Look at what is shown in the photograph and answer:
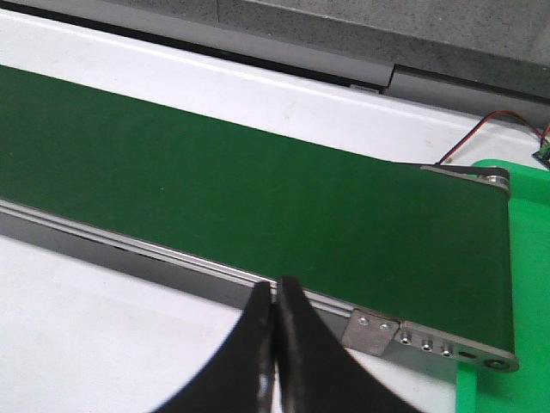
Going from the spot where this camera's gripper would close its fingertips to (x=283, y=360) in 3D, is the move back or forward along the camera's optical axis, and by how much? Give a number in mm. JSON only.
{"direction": "back", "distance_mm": 26}

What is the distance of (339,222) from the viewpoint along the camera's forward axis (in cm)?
32.9

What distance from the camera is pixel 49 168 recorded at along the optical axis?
14.00 inches

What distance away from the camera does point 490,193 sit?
1.143ft

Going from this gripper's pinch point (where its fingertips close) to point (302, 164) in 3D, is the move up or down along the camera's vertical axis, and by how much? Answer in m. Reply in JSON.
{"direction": "up", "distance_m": 0.060}

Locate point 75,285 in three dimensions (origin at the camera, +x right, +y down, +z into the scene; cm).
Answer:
(-18.1, 7.8, 37.9)

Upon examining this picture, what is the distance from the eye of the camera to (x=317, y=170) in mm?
358

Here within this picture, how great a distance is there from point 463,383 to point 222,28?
0.457m

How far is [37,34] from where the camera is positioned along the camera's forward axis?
59.9cm

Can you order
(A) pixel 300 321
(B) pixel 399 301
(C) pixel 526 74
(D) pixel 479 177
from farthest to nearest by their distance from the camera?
1. (C) pixel 526 74
2. (D) pixel 479 177
3. (B) pixel 399 301
4. (A) pixel 300 321

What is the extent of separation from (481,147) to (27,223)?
1.544ft

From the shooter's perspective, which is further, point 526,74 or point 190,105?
point 190,105

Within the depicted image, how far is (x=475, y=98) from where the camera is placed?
48.9 cm

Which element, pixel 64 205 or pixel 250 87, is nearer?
pixel 64 205

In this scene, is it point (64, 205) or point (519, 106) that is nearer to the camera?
point (64, 205)

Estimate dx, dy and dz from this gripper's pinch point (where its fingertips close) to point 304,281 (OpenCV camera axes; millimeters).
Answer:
(18, 28, 184)

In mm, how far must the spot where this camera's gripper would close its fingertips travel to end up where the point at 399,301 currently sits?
198

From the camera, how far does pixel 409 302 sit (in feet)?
0.958

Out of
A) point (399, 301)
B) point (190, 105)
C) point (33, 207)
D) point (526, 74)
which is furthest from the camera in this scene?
point (190, 105)

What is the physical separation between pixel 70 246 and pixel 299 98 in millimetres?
311

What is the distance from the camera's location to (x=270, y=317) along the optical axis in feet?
0.302

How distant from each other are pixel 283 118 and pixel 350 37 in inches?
4.60

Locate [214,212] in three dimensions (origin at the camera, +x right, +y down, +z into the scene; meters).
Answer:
(-0.051, 0.011, 0.333)

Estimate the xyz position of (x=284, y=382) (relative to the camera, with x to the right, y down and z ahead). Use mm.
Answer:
(1, 40, 91)

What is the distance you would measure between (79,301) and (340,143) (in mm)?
311

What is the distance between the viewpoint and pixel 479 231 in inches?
12.84

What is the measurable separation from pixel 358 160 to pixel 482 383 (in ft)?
0.643
